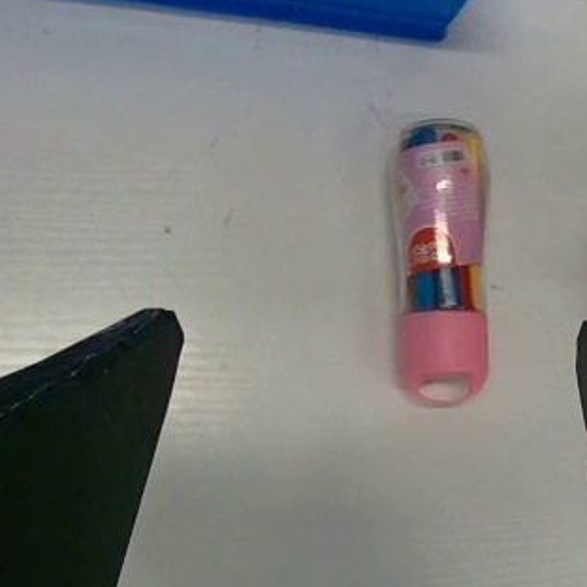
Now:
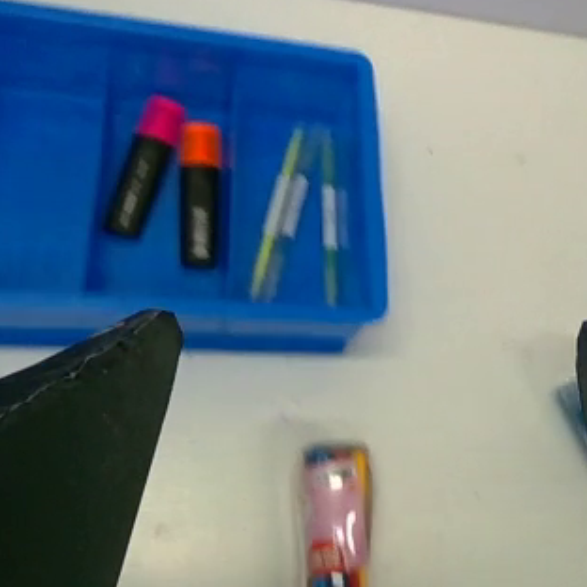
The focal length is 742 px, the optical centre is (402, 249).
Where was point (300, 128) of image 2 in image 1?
out of view
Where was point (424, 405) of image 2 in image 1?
[536, 110]
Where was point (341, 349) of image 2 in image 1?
[440, 36]
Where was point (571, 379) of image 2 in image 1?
out of view
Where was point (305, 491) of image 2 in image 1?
[406, 177]
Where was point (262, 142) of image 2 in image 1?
out of view
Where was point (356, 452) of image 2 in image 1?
[468, 134]
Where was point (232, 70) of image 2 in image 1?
out of view
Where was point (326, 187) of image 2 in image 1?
out of view
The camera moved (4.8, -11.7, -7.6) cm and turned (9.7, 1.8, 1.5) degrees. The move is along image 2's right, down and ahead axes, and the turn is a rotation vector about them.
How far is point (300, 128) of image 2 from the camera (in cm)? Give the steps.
In image 1: out of view, so can't triangulate
Depth by eye: about 56.2 cm
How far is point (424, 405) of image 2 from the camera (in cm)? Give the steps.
In image 1: (536, 110)
Lens distortion: small
Without the rotation = (536, 110) rotated by (-9.7, -1.8, -1.5) degrees = (508, 235)
Disparity in y = 235 - 405 = -170 px
Pixels from centre = 235 - 249 = -14 px
Depth = (focal length * move down - pixels from centre * move ahead) / disparity = (742 * (-11.7) - (-14) * (-7.6)) / (-170) = (-8681.4 - 106.4) / (-170) = -8787.8 / (-170) = 51.7 cm
